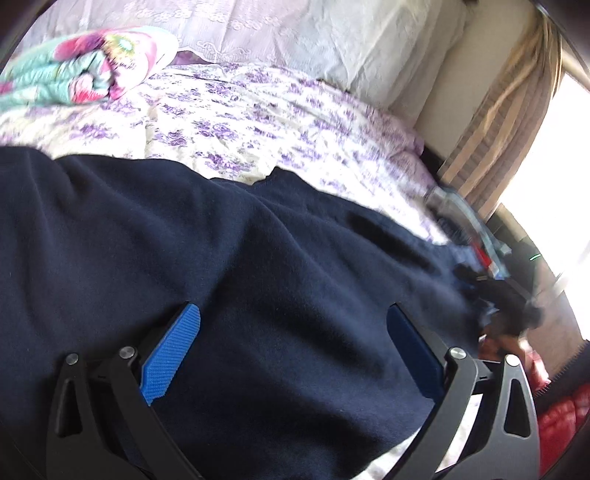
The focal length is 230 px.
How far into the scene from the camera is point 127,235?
8.1 centimetres

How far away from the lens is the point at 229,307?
0.108 meters

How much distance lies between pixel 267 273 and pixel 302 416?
3.06 inches

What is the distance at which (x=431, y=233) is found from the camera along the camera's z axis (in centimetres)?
39.4

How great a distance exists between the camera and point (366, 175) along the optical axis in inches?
17.25

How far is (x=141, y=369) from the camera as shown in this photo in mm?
55

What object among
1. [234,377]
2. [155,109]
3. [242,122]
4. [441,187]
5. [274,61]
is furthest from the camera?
[441,187]

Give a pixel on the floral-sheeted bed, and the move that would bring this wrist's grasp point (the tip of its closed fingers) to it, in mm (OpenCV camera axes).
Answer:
[229, 122], offset (-103, -228, 189)

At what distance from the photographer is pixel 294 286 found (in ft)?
0.413

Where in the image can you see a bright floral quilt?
[85, 70]

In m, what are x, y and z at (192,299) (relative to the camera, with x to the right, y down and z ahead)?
(-0.049, 0.027, 0.100)

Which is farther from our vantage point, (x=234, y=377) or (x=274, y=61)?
(x=274, y=61)

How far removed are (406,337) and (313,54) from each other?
2.513 ft

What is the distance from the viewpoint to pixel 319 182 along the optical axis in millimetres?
284

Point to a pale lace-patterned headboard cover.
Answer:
[295,33]

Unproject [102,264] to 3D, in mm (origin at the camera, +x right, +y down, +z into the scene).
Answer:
(-81, 9, 71)

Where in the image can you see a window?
[553,155]

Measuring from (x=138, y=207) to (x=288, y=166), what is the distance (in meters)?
0.223

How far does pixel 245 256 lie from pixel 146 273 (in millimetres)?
56

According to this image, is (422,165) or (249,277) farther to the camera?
(422,165)

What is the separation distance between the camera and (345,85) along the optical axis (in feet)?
2.093
